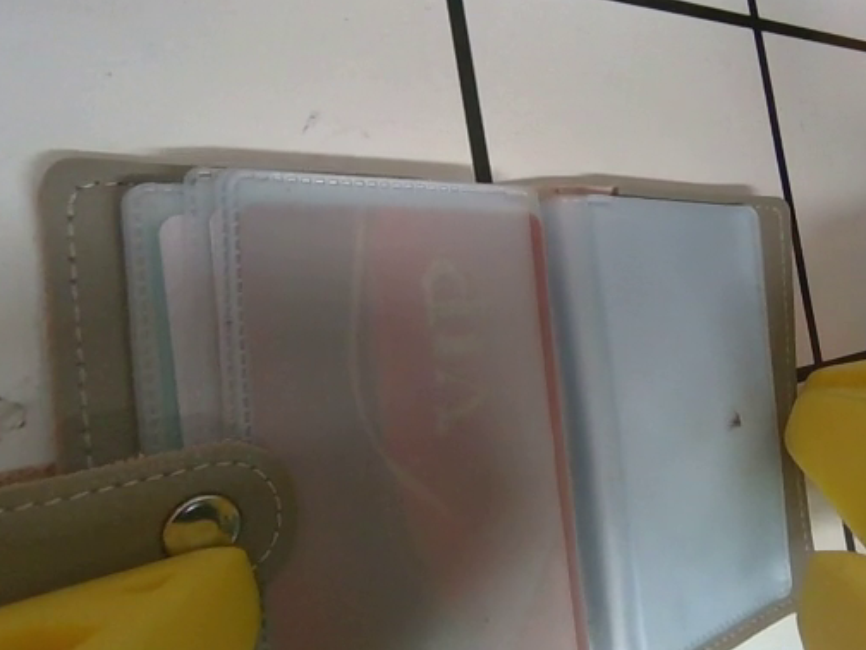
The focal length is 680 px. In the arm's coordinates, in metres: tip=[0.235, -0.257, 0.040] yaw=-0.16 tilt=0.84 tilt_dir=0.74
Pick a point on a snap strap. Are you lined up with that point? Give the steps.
Snap strap: pixel (205, 520)
Where the gripper would land if lowered straight down: (454, 561)
Gap right in the picture ≈ -0.038 m
Gap up in the picture ≈ 0.009 m
Picture right, in the arm's axes = (cos(yaw), sin(yaw)) = (cos(-0.16), sin(-0.16)) = (0.987, -0.159)
Picture up, in the arm's axes = (-sin(yaw), cos(yaw)) = (0.159, 0.987)
Move = gap right × picture right + gap up × picture up = -0.038 × (0.987, -0.159) + 0.009 × (0.159, 0.987) = (-0.036, 0.015) m
Goal = tip + move = (0.235, -0.257) + (-0.036, 0.015) = (0.199, -0.242) m
Distance to move = √((-0.036)² + 0.015²) = 0.039 m
Lined up (within 0.02 m)? 0.039 ≥ 0.02, so no
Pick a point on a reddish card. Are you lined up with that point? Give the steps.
Reddish card: pixel (418, 451)
Where the gripper would land if lowered straight down: (454, 561)
Gap right in the picture ≈ -0.007 m
Gap up in the picture ≈ 0.018 m
Picture right, in the arm's axes = (cos(yaw), sin(yaw)) = (cos(-0.16), sin(-0.16)) = (0.987, -0.159)
Picture up, in the arm's axes = (-sin(yaw), cos(yaw)) = (0.159, 0.987)
Move = gap right × picture right + gap up × picture up = -0.007 × (0.987, -0.159) + 0.018 × (0.159, 0.987) = (-0.004, 0.019) m
Goal = tip + move = (0.235, -0.257) + (-0.004, 0.019) = (0.231, -0.238) m
Distance to move = √((-0.004)² + 0.019²) = 0.019 m
Lined up (within 0.02 m)? 0.019 < 0.02, so yes
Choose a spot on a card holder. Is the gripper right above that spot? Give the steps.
Card holder: pixel (658, 416)
Where the gripper would land if lowered straight down: (454, 561)
Gap right in the picture ≈ 0.049 m
Gap up in the picture ≈ 0.025 m
Picture right, in the arm's axes = (cos(yaw), sin(yaw)) = (cos(-0.16), sin(-0.16)) = (0.987, -0.159)
Picture up, in the arm's axes = (-sin(yaw), cos(yaw)) = (0.159, 0.987)
Move = gap right × picture right + gap up × picture up = 0.049 × (0.987, -0.159) + 0.025 × (0.159, 0.987) = (0.052, 0.017) m
Goal = tip + move = (0.235, -0.257) + (0.052, 0.017) = (0.287, -0.240) m
Distance to move = √(0.052² + 0.017²) = 0.055 m
Lined up (within 0.02 m)? 0.055 ≥ 0.02, so no
